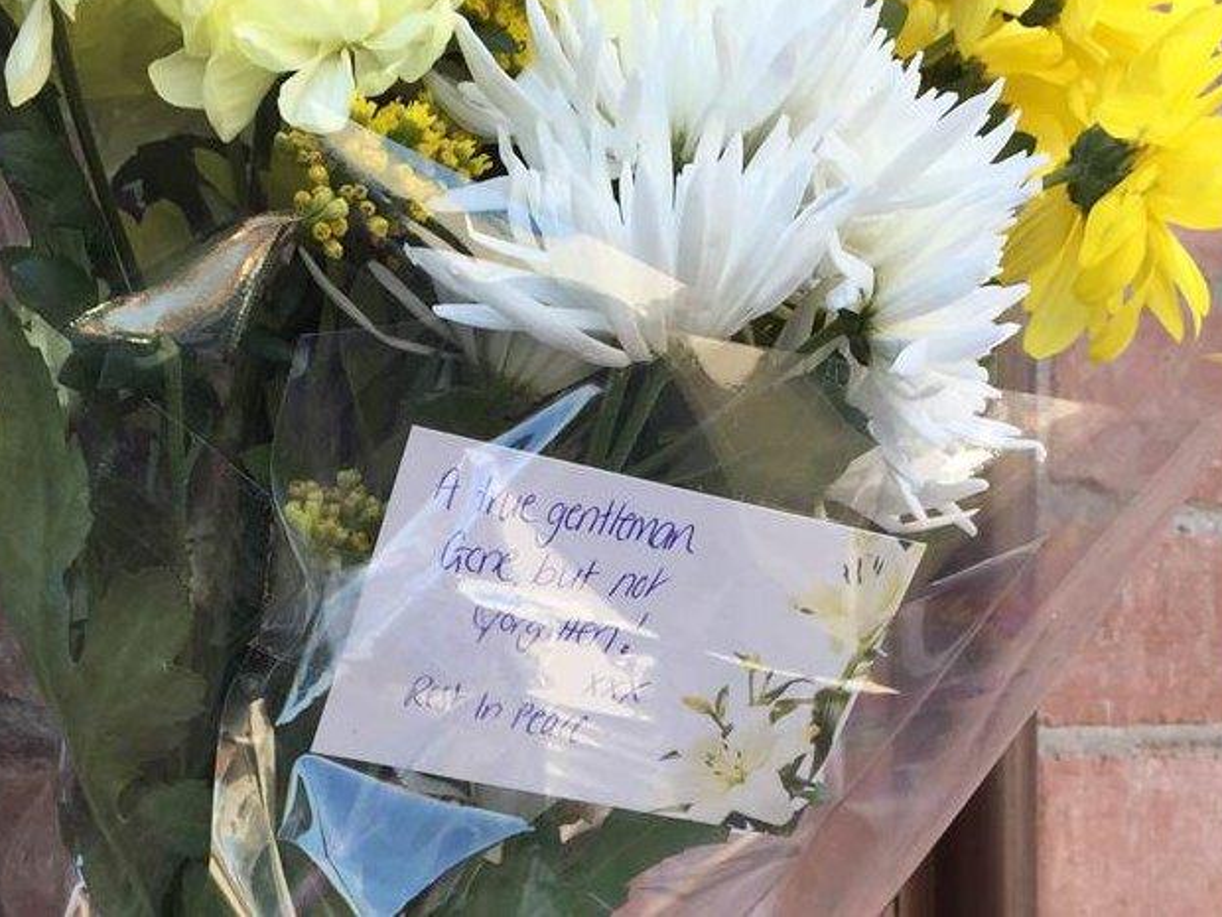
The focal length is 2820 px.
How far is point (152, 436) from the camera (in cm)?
51.6
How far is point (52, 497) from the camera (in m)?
0.511
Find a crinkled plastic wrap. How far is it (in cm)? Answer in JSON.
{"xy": [320, 576], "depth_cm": 50.7}
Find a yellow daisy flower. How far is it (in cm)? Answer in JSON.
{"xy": [1138, 192], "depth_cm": 56.6}
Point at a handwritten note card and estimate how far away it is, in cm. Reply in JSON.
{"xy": [604, 635], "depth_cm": 51.3}
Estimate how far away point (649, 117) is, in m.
0.487
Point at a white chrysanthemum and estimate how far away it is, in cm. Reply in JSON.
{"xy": [777, 97], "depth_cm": 49.5}
